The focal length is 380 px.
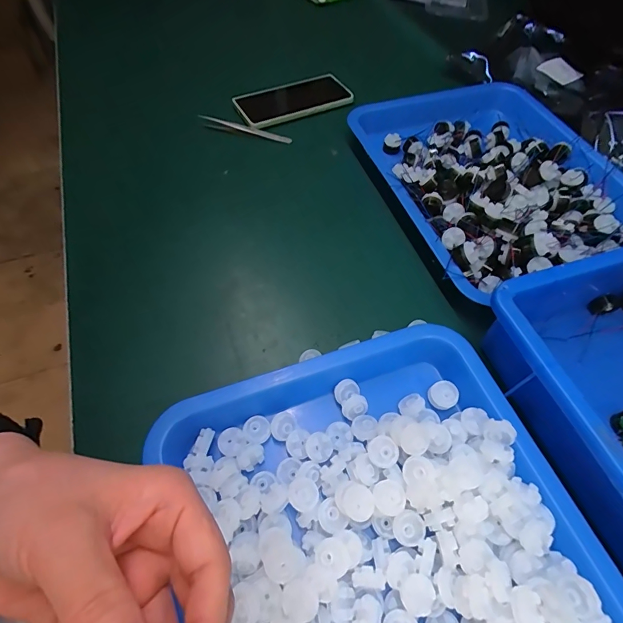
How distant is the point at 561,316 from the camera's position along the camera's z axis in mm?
352

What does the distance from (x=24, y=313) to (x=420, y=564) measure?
121.8 centimetres

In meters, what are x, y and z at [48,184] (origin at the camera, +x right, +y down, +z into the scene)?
(-0.787, -0.379, 1.122)

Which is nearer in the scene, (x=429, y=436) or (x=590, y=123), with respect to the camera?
(x=429, y=436)

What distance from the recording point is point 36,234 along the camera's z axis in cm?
111.7

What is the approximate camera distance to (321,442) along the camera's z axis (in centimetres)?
28.1

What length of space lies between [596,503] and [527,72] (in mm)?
593

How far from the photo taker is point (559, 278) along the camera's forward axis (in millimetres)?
294

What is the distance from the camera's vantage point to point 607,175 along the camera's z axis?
421 mm

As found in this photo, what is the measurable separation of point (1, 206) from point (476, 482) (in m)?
1.44

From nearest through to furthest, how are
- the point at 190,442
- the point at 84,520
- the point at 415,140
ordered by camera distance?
the point at 84,520 → the point at 190,442 → the point at 415,140

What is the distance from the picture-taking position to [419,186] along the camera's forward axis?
414 mm

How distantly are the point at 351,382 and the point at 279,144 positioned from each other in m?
0.33

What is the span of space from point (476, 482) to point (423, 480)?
3.4cm

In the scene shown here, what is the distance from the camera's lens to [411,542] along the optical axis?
0.796 feet

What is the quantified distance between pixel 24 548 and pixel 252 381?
17.1 centimetres

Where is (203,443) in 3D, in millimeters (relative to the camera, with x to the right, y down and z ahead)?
(-79, 96, 274)

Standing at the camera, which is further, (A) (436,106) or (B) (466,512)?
(A) (436,106)

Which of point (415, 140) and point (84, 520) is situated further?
point (415, 140)

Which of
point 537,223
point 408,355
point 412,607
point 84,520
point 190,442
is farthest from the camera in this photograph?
point 537,223

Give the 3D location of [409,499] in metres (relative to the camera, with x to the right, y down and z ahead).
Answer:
(0.064, 0.122, 0.244)

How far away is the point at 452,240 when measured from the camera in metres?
0.36

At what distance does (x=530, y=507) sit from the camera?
0.24 meters
